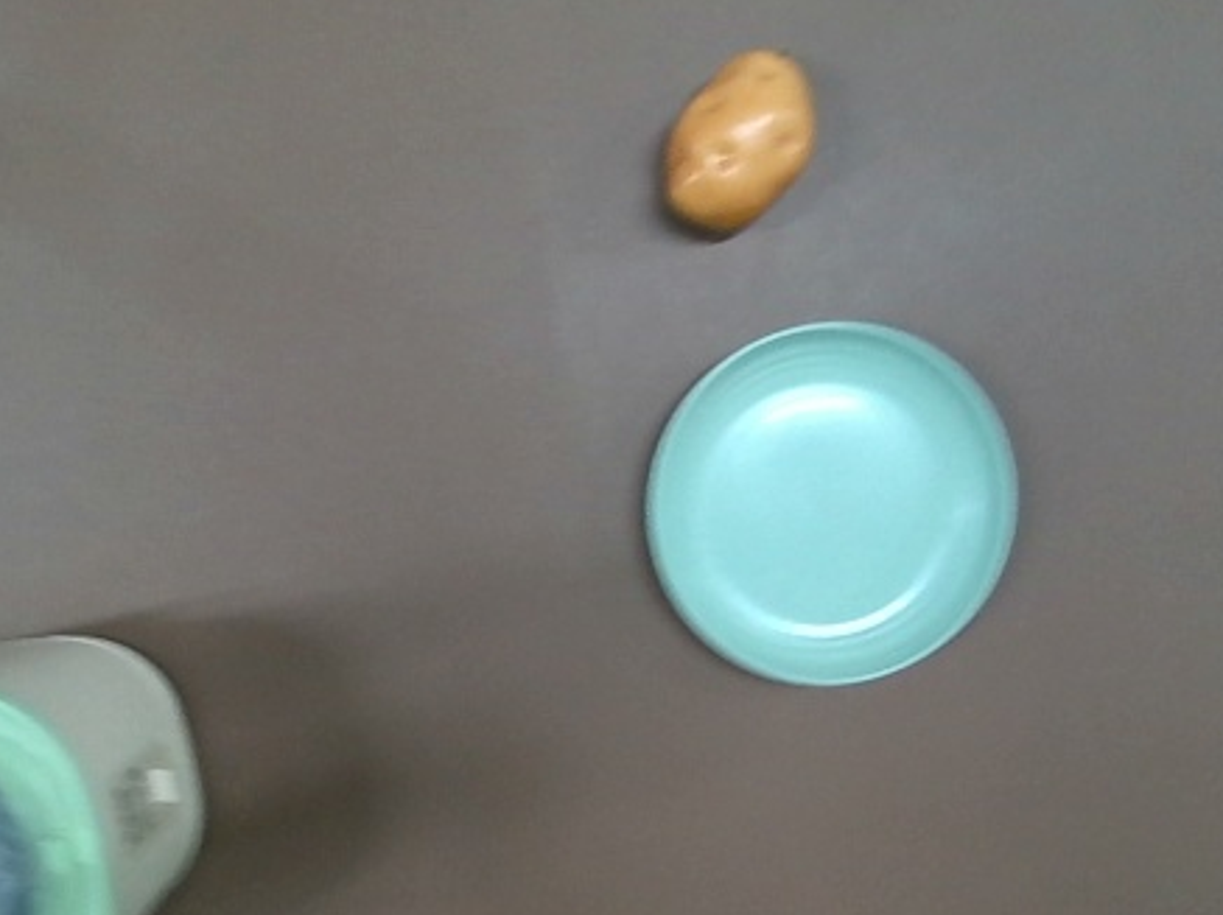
Measured from the camera, the plate is sixty centimetres away.
The true width of the plate is twenty centimetres.
